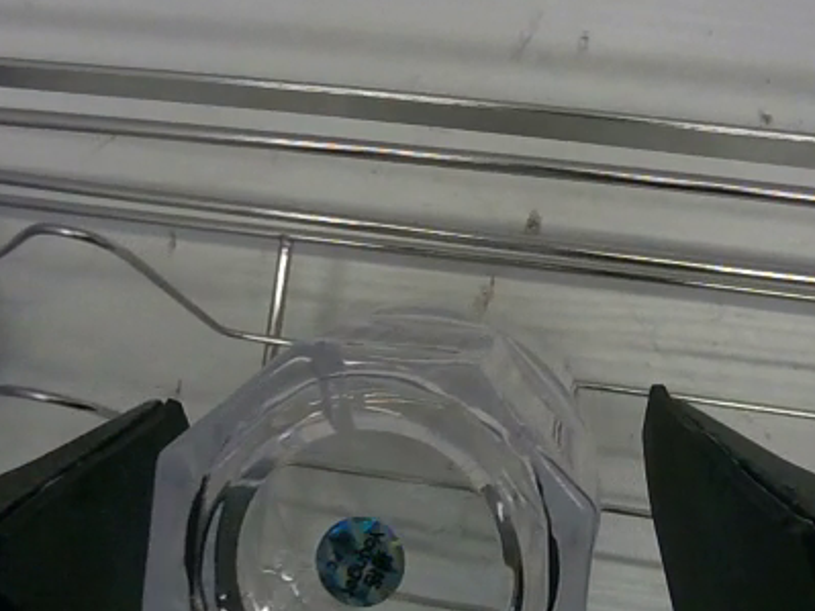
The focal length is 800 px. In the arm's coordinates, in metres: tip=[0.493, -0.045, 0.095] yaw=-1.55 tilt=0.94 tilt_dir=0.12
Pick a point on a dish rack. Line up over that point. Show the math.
Dish rack: pixel (601, 250)
Going straight down, the gripper lands at: (405, 458)
Error right in the image ≈ 0.042 m
Error up in the image ≈ 0.052 m
Image right, in the arm's axes = (cos(yaw), sin(yaw)) = (cos(-1.55), sin(-1.55)) = (0.021, -1.000)
Image up, in the arm's axes = (-sin(yaw), cos(yaw)) = (1.000, 0.021)
Move = error right × image right + error up × image up = 0.042 × (0.021, -1.000) + 0.052 × (1.000, 0.021) = (0.053, -0.041) m
Goal = tip + move = (0.493, -0.045) + (0.053, -0.041) = (0.546, -0.086) m
Distance to move = √(0.053² + (-0.041)²) = 0.067 m
Lined up before moving (within 0.02 m)? 0.067 ≥ 0.02, so no
